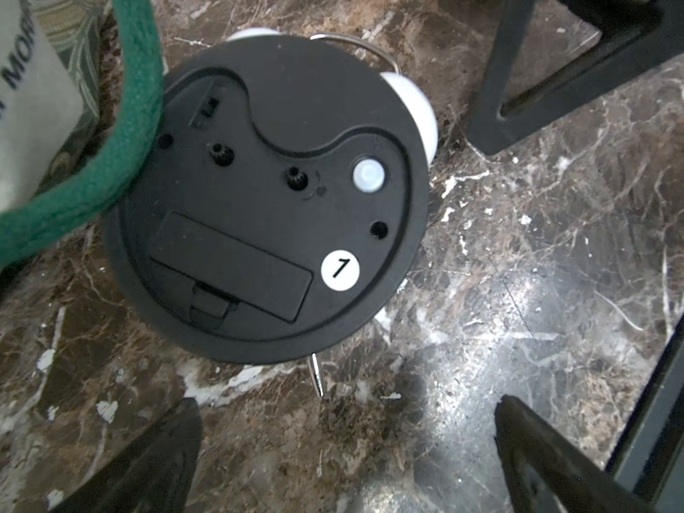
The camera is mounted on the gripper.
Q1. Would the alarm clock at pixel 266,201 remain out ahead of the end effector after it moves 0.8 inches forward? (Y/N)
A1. Y.

